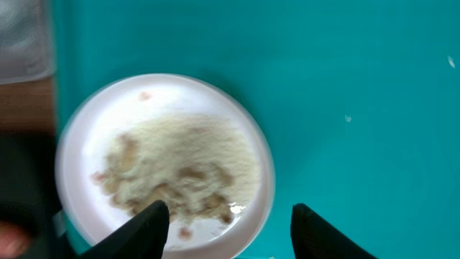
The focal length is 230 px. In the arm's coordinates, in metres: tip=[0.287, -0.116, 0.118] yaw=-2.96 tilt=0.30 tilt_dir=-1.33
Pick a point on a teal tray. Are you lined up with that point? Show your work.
Teal tray: pixel (317, 61)
Spot straight below the gripper: (232, 148)
Gap right in the picture ≈ 0.073 m
Gap up in the picture ≈ 0.077 m
Picture right, in the arm's axes = (cos(yaw), sin(yaw)) = (cos(-2.96), sin(-2.96)) = (-0.984, -0.181)
Picture up, in the arm's axes = (-sin(yaw), cos(yaw)) = (0.181, -0.984)
Move = gap right × picture right + gap up × picture up = 0.073 × (-0.984, -0.181) + 0.077 × (0.181, -0.984) = (-0.058, -0.089) m
Target = tip + move = (0.287, -0.116) + (-0.058, -0.089) = (0.229, -0.205) m
Length of the move = √((-0.058)² + (-0.089)²) = 0.106 m
Lined up (within 0.02 m)? 0.106 ≥ 0.02, so no
